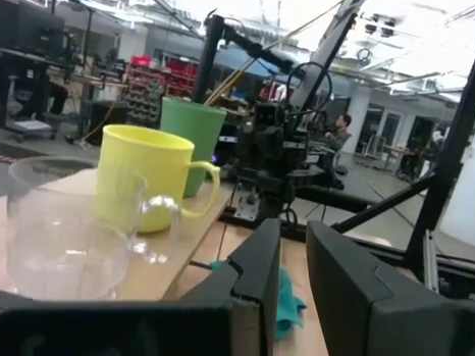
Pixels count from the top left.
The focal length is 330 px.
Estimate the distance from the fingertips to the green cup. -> 354mm
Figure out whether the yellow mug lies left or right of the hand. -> Left
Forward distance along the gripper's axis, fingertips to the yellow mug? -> 190mm
